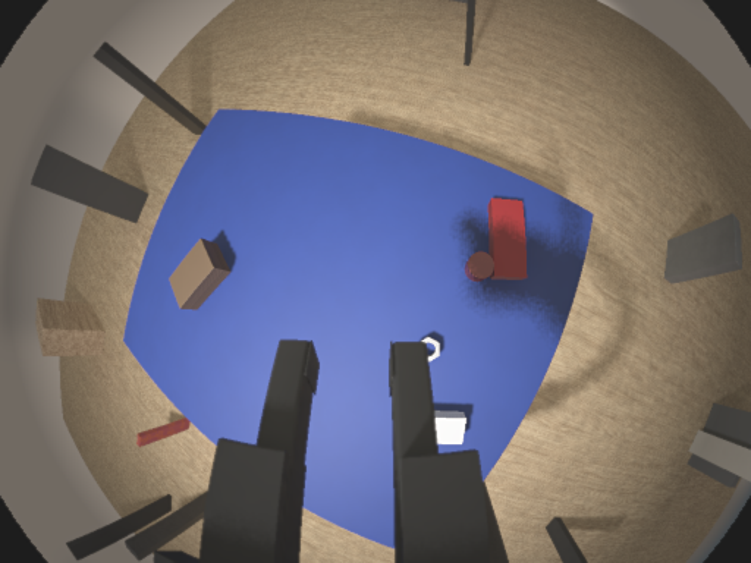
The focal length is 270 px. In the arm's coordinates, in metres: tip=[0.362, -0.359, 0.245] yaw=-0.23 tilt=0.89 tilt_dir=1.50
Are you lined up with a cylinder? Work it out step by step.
Cylinder: at (478, 266)
Spot straight below the gripper: (400, 329)
Gap right in the picture ≈ 0.092 m
Gap up in the picture ≈ 0.071 m
Picture right, in the arm's axes = (cos(yaw), sin(yaw)) = (cos(-0.23), sin(-0.23)) = (0.974, -0.228)
Picture up, in the arm's axes = (-sin(yaw), cos(yaw)) = (0.228, 0.974)
Move = gap right · picture right + gap up · picture up = 0.092 · (0.974, -0.228) + 0.071 · (0.228, 0.974) = (0.106, 0.048) m
New position = tip + move = (0.362, -0.359) + (0.106, 0.048) = (0.468, -0.311) m
Length of the move = √(0.106² + 0.048²) = 0.116 m
Lined up (within 0.02 m)? 0.116 ≥ 0.02, so no
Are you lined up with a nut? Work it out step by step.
Nut: at (437, 348)
Spot straight below the gripper: (400, 329)
Gap right in the picture ≈ 0.045 m
Gap up in the picture ≈ -0.021 m
Picture right, in the arm's axes = (cos(yaw), sin(yaw)) = (cos(-0.23), sin(-0.23)) = (0.974, -0.228)
Picture up, in the arm's axes = (-sin(yaw), cos(yaw)) = (0.228, 0.974)
Move = gap right · picture right + gap up · picture up = 0.045 · (0.974, -0.228) + (-0.021) · (0.228, 0.974) = (0.039, -0.031) m
New position = tip + move = (0.362, -0.359) + (0.039, -0.031) = (0.401, -0.390) m
Length of the move = √(0.039² + (-0.031)²) = 0.050 m
Lined up (within 0.02 m)? 0.050 ≥ 0.02, so no
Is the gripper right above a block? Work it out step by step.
Block: at (449, 427)
Spot straight below the gripper: (400, 329)
Gap right in the picture ≈ 0.062 m
Gap up in the picture ≈ -0.116 m
Picture right, in the arm's axes = (cos(yaw), sin(yaw)) = (cos(-0.23), sin(-0.23)) = (0.974, -0.228)
Picture up, in the arm's axes = (-sin(yaw), cos(yaw)) = (0.228, 0.974)
Move = gap right · picture right + gap up · picture up = 0.062 · (0.974, -0.228) + (-0.116) · (0.228, 0.974) = (0.034, -0.127) m
New position = tip + move = (0.362, -0.359) + (0.034, -0.127) = (0.396, -0.486) m
Length of the move = √(0.034² + (-0.127)²) = 0.131 m
Lined up (within 0.02 m)? 0.131 ≥ 0.02, so no
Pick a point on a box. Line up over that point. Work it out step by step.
Box: at (198, 274)
Spot straight below the gripper: (400, 329)
Gap right in the picture ≈ -0.293 m
Gap up in the picture ≈ 0.068 m
Picture right, in the arm's axes = (cos(yaw), sin(yaw)) = (cos(-0.23), sin(-0.23)) = (0.974, -0.228)
Picture up, in the arm's axes = (-sin(yaw), cos(yaw)) = (0.228, 0.974)
Move = gap right · picture right + gap up · picture up = -0.293 · (0.974, -0.228) + 0.068 · (0.228, 0.974) = (-0.270, 0.133) m
New position = tip + move = (0.362, -0.359) + (-0.270, 0.133) = (0.092, -0.226) m
Length of the move = √((-0.270)² + 0.133²) = 0.301 m
Lined up before the move (within 0.02 m)? 0.301 ≥ 0.02, so no
